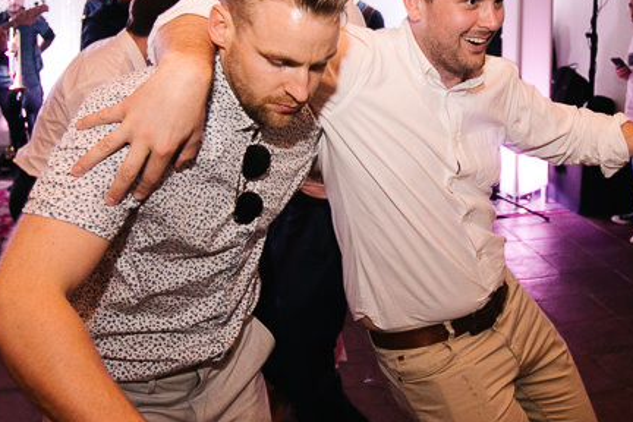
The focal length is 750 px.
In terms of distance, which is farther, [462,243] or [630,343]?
[630,343]

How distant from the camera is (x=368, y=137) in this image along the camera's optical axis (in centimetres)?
173

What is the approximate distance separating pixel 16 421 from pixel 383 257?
2258 millimetres

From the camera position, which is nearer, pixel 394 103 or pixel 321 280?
pixel 394 103

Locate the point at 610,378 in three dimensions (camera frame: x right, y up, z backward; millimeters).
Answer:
(1355, -776, -3394)

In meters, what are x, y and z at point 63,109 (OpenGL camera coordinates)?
(-0.91, 0.38, -2.91)

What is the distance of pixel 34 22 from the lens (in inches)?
296

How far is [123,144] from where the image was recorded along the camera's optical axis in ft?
4.00

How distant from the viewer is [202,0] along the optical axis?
168 centimetres

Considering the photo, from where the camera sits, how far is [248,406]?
1.81 m

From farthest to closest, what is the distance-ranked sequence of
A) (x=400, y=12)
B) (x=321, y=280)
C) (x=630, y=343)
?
(x=400, y=12)
(x=630, y=343)
(x=321, y=280)

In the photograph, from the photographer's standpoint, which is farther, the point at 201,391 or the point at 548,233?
the point at 548,233

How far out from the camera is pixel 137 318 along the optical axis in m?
1.59

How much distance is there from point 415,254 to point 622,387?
2.06 m

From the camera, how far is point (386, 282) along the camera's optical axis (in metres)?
1.79

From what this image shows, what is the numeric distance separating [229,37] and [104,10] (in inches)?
159

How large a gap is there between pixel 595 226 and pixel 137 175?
5116 millimetres

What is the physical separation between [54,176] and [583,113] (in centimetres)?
145

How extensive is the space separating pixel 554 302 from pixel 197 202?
3273mm

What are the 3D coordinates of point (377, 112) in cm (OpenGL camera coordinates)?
(14, 23, -173)

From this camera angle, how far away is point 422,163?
1.75m

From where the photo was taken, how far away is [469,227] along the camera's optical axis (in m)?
1.80

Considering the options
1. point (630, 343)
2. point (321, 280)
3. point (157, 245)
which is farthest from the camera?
point (630, 343)
